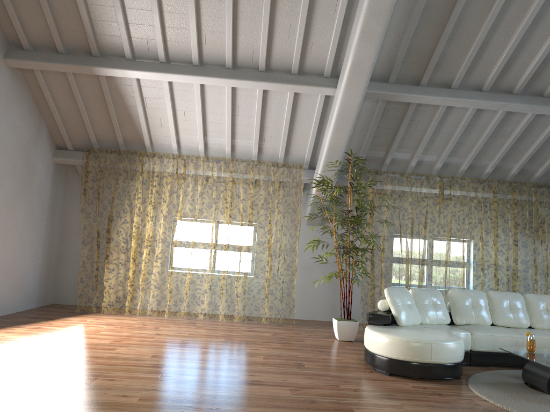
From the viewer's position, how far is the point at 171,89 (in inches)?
260

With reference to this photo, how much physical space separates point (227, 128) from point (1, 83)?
2981 mm

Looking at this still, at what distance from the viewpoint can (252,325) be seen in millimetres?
7080

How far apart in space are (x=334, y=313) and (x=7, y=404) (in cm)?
606

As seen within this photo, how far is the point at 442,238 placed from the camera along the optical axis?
12647 mm

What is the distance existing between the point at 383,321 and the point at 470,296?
1.46 metres

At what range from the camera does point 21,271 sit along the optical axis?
22.5 ft

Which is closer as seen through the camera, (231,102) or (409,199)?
(231,102)

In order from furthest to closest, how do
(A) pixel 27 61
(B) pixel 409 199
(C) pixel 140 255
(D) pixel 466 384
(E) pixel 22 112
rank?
(C) pixel 140 255 → (B) pixel 409 199 → (E) pixel 22 112 → (A) pixel 27 61 → (D) pixel 466 384

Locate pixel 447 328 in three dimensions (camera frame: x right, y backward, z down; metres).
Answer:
(1.89, -5.23, 1.35)

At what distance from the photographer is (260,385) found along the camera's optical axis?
12.4ft

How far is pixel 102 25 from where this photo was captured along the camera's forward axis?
578 centimetres

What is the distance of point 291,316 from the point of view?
13479 millimetres

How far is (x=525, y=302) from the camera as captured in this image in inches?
230

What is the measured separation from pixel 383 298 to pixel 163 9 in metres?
9.35

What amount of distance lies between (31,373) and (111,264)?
42.2ft

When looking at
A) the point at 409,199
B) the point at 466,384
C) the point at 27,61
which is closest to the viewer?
the point at 466,384

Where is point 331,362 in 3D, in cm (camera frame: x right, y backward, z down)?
(57, -486, 160)

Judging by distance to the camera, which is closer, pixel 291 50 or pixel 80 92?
pixel 291 50

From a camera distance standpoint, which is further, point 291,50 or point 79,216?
point 79,216

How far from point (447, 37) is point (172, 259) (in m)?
18.6

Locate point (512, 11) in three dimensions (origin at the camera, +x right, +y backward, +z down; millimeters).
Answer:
(2704, -5419, -2215)

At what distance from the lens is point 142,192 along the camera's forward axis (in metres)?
15.8
